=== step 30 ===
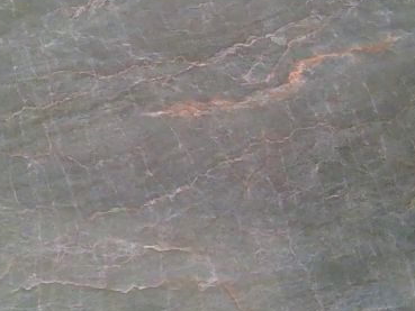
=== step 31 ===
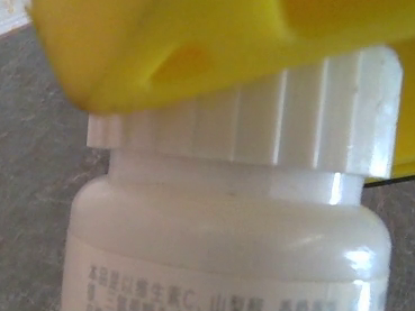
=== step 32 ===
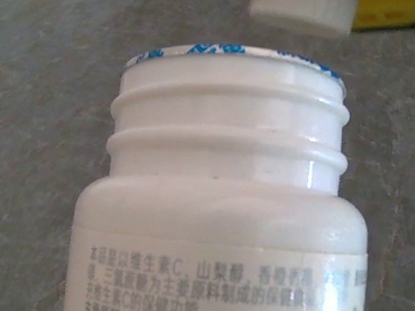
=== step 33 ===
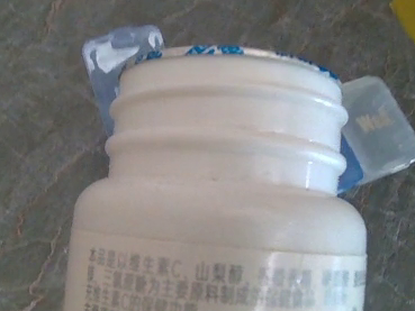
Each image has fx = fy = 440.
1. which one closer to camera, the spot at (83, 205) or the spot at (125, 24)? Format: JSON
{"answer": "spot at (83, 205)"}
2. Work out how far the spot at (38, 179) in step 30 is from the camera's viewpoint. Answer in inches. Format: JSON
{"answer_in": 9.4}
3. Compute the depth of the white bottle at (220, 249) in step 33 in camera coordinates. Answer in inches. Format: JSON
{"answer_in": 2.1}
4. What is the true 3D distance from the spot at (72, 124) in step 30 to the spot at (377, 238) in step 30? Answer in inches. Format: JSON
{"answer_in": 7.4}
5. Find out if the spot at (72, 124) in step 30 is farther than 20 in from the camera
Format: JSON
{"answer": false}
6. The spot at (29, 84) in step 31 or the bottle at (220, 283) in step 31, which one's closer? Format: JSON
{"answer": "bottle at (220, 283) in step 31"}
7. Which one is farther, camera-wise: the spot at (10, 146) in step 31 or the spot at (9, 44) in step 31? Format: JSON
{"answer": "spot at (9, 44) in step 31"}
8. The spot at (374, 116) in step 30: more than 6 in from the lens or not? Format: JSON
{"answer": true}
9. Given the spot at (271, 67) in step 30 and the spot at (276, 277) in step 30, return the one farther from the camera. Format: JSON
{"answer": "spot at (271, 67) in step 30"}
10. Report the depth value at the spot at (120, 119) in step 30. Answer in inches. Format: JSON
{"answer_in": 10.2}
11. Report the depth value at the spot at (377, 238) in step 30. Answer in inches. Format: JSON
{"answer_in": 10.1}
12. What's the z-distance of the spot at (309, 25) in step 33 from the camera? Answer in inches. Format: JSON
{"answer_in": 8.8}
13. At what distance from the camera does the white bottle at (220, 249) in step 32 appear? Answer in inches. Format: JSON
{"answer_in": 2.1}
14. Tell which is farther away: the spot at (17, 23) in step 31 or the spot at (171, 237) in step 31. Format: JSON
{"answer": "spot at (17, 23) in step 31"}
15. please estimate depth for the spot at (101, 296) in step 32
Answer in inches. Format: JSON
{"answer_in": 2.3}
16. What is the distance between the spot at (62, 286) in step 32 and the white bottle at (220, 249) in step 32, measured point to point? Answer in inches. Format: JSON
{"answer_in": 9.0}
